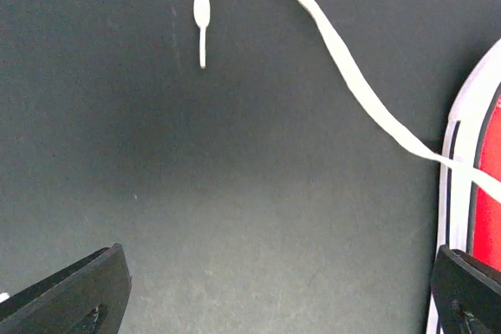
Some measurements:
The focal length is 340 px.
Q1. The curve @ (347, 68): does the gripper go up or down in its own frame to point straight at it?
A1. up

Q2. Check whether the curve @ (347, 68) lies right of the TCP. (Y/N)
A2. Y

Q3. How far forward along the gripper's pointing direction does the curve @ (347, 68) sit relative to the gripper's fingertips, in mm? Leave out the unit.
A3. 127

